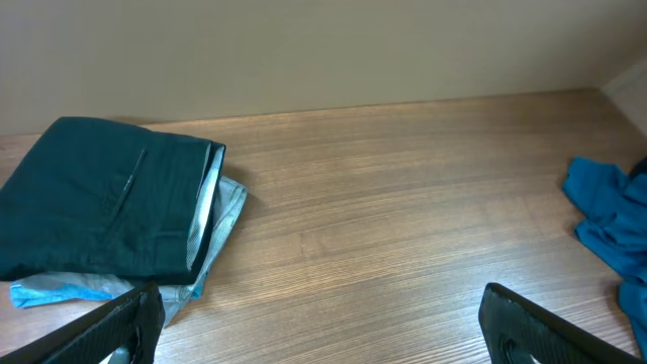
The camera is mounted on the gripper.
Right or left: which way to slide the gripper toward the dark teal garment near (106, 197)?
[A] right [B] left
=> B
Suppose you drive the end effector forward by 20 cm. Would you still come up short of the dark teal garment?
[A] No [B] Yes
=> B
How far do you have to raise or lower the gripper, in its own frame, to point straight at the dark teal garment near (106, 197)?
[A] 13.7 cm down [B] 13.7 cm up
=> A
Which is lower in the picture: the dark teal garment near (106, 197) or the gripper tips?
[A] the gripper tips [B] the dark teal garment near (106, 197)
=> A
